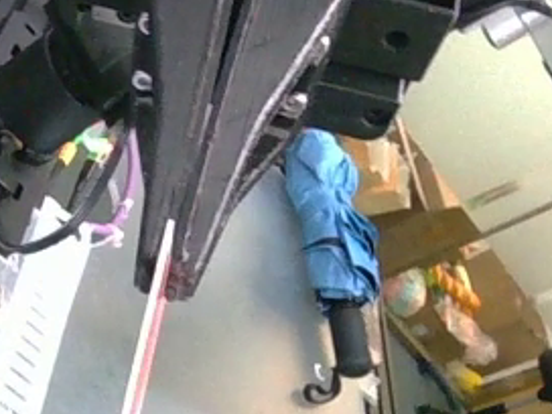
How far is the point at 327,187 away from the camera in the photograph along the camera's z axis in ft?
2.776

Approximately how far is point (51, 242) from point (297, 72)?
253mm

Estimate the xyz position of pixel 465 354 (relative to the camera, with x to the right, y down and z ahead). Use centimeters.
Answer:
(84.0, 66.3, 375.7)

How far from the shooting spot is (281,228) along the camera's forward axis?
81.7 cm

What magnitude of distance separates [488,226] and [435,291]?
39.1cm

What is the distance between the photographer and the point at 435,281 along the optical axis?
12.080ft

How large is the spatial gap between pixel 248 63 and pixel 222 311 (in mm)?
488

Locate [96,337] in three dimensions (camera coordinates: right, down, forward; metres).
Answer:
(-0.111, 0.081, 0.483)

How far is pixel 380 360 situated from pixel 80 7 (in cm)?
71.2

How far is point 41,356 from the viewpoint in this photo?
430 millimetres

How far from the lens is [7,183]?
45.4 centimetres

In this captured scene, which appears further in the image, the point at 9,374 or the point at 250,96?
the point at 9,374

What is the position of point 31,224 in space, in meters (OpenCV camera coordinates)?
(-0.147, 0.011, 0.466)

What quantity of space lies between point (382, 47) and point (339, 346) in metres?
0.596

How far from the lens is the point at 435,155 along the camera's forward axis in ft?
11.950

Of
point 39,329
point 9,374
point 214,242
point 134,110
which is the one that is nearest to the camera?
point 214,242

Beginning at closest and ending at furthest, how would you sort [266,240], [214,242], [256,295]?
[214,242]
[256,295]
[266,240]

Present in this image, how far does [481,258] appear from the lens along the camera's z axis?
371.8 centimetres

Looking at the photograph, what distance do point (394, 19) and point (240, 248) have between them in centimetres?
52.5

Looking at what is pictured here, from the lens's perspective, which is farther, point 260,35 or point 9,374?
point 9,374

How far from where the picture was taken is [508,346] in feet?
12.446

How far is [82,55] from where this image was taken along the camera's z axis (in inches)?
16.63
